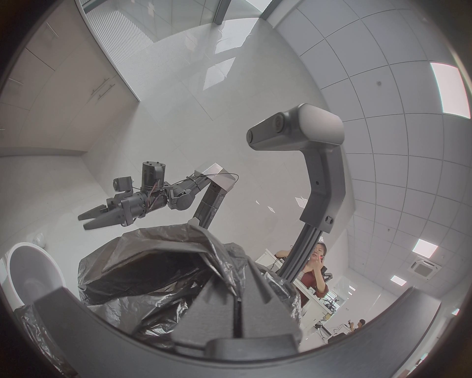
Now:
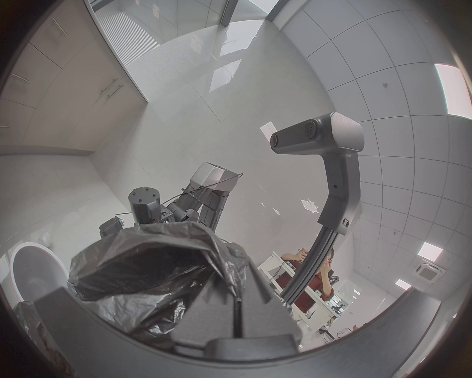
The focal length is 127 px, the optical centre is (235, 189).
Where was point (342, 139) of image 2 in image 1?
[314, 132]
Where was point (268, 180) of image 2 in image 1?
[261, 178]
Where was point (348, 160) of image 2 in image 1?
[329, 155]
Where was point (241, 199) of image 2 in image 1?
[233, 197]
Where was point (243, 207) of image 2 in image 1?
[236, 205]
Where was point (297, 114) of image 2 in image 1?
hidden
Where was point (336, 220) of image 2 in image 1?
[318, 218]
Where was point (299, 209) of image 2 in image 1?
[293, 206]
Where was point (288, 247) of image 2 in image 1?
[281, 244]
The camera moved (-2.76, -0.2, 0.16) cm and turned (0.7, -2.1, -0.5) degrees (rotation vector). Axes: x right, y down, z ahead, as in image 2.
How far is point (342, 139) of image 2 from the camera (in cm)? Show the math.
In image 1: (314, 132)
Lens distortion: too large to triangulate
Depth ~ 9.7 cm
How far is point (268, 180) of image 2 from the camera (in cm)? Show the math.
In image 1: (261, 178)
Lens distortion: small
With the camera's turn undone = (261, 178) rotated by (-0.7, 2.1, 0.5) degrees = (266, 180)
Disparity in x = 266 - 268 = -2 px, too small to triangulate
Depth ~ 133.1 cm
